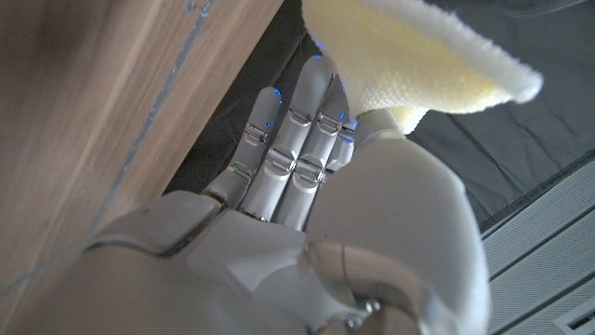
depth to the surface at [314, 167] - 4.7 inches
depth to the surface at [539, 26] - 17.8 inches
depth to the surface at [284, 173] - 4.5 inches
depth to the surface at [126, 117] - 10.4 inches
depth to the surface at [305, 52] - 19.5 inches
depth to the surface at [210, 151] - 23.8 inches
